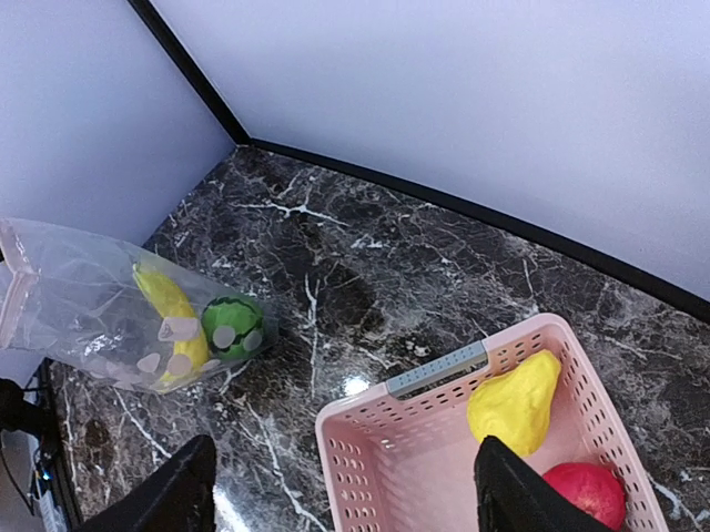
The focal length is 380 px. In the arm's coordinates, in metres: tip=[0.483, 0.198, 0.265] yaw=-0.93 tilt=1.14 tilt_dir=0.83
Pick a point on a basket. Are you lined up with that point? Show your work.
Basket: pixel (397, 451)
Going straight down, the gripper lands at: (459, 492)
Error right in the image ≈ -0.054 m
Error up in the image ≈ 0.045 m
Image right, in the arm's axes = (cos(yaw), sin(yaw)) = (cos(-0.93), sin(-0.93)) = (0.598, -0.802)
Image up, in the arm's axes = (-sin(yaw), cos(yaw)) = (0.802, 0.598)
Move = error right · image right + error up · image up = -0.054 · (0.598, -0.802) + 0.045 · (0.802, 0.598) = (0.004, 0.070) m
New position = tip + move = (0.483, 0.198) + (0.004, 0.070) = (0.487, 0.268) m
Length of the move = √(0.004² + 0.070²) = 0.070 m
Lined up (within 0.02 m)? 0.070 ≥ 0.02, so no
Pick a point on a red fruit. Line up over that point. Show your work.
Red fruit: pixel (585, 484)
Going straight down, the gripper lands at: (459, 492)
Error right in the image ≈ 0.096 m
Error up in the image ≈ -0.015 m, ignoring height (the point only appears above the landing spot because of the viewpoint)
Image right, in the arm's axes = (cos(yaw), sin(yaw)) = (cos(-0.93), sin(-0.93)) = (0.598, -0.802)
Image up, in the arm's axes = (-sin(yaw), cos(yaw)) = (0.802, 0.598)
Move = error right · image right + error up · image up = 0.096 · (0.598, -0.802) + (-0.015) · (0.802, 0.598) = (0.045, -0.086) m
New position = tip + move = (0.483, 0.198) + (0.045, -0.086) = (0.528, 0.112) m
Length of the move = √(0.045² + (-0.086)²) = 0.097 m
Lined up to begin with (within 0.02 m)? 0.097 ≥ 0.02, so no
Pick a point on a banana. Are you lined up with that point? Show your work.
Banana: pixel (166, 296)
Going straight down, the gripper lands at: (459, 492)
Error right in the image ≈ -0.226 m
Error up in the image ≈ 0.166 m
Image right, in the arm's axes = (cos(yaw), sin(yaw)) = (cos(-0.93), sin(-0.93)) = (0.598, -0.802)
Image up, in the arm's axes = (-sin(yaw), cos(yaw)) = (0.802, 0.598)
Move = error right · image right + error up · image up = -0.226 · (0.598, -0.802) + 0.166 · (0.802, 0.598) = (-0.002, 0.281) m
New position = tip + move = (0.483, 0.198) + (-0.002, 0.281) = (0.481, 0.479) m
Length of the move = √((-0.002)² + 0.281²) = 0.281 m
Lined up (within 0.02 m)? 0.281 ≥ 0.02, so no
